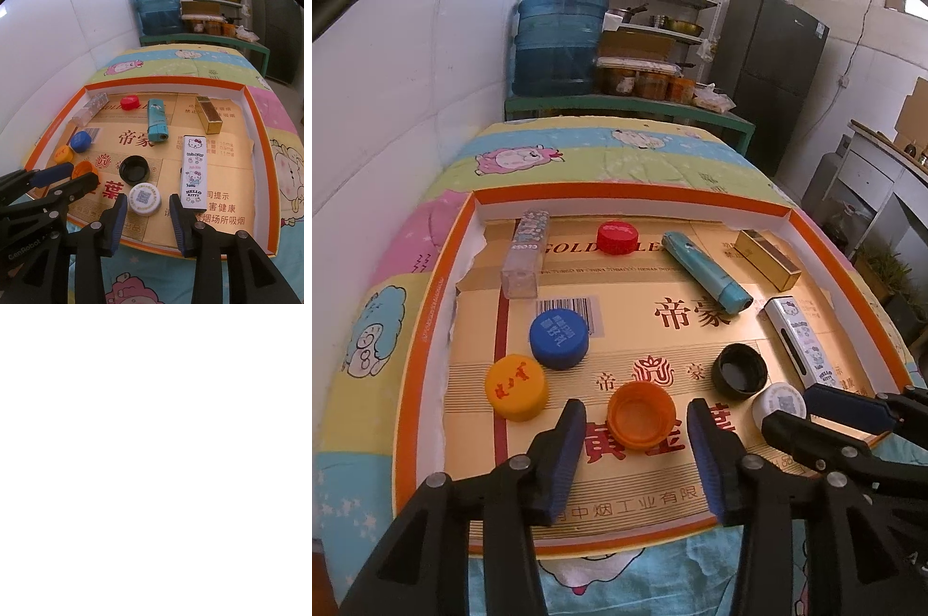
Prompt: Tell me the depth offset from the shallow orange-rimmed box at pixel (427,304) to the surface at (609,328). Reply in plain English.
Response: With the shallow orange-rimmed box at pixel (427,304) set to zero depth, the surface at (609,328) sits at 3.4 cm.

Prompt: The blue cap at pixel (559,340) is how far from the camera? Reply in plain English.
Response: In this image, the depth of the blue cap at pixel (559,340) is roughly 13.5 cm.

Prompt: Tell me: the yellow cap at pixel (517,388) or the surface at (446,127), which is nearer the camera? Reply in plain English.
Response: Comparing how far the yellow cap at pixel (517,388) and the surface at (446,127) are from the camera, the nearer is the yellow cap at pixel (517,388).

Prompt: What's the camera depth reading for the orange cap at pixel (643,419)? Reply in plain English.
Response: The z-distance from the camera to the orange cap at pixel (643,419) is 12.4 cm.

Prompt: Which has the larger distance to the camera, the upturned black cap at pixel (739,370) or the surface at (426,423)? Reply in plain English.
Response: Of the upturned black cap at pixel (739,370) and the surface at (426,423), the more remote from the camera is the upturned black cap at pixel (739,370).

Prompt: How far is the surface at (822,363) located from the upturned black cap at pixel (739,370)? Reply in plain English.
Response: Between the surface at (822,363) and the upturned black cap at pixel (739,370), the distance is 6.3 cm.

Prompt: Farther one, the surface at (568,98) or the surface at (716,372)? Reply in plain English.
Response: Between the surface at (568,98) and the surface at (716,372), the one lying at greater depth is the surface at (568,98).

